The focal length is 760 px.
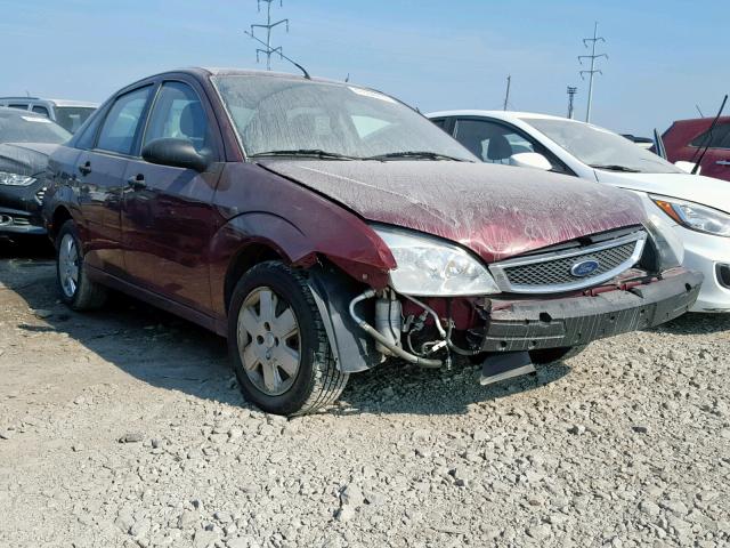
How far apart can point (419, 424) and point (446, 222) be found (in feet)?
3.04

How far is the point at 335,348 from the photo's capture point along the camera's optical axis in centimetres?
301

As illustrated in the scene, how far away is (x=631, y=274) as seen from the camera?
3.50 meters

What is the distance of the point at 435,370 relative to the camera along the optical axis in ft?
13.2

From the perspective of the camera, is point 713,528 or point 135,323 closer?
point 713,528

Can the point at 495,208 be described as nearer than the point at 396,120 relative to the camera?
Yes

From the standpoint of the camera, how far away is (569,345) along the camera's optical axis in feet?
10.2

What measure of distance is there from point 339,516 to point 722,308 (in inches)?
132

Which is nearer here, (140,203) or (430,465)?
(430,465)

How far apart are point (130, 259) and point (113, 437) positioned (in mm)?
1576

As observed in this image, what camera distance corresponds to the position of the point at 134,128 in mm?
4781

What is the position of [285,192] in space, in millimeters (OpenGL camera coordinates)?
(-346, 356, -3295)

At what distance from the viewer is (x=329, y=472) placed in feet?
9.46

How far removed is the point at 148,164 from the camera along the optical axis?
4.38m

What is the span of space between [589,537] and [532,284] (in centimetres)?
104

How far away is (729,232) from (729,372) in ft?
3.81

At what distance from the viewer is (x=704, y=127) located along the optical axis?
915 cm

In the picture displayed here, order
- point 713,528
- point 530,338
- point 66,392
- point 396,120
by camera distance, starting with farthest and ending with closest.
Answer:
point 396,120 > point 66,392 > point 530,338 > point 713,528

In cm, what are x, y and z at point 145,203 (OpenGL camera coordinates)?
(-124, 40, -428)

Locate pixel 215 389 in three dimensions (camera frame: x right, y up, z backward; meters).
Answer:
(-0.75, -0.58, -3.78)

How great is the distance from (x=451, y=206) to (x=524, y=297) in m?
0.48

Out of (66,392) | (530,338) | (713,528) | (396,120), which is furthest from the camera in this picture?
(396,120)

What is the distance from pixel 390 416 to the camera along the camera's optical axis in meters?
3.42
